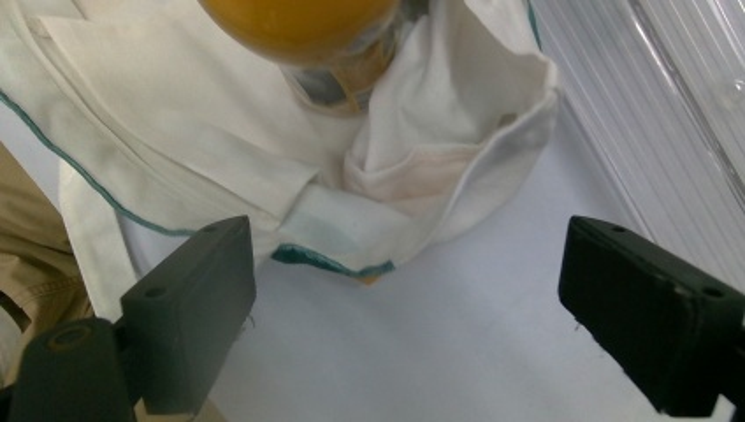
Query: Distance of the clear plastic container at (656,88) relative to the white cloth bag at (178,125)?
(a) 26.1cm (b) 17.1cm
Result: a
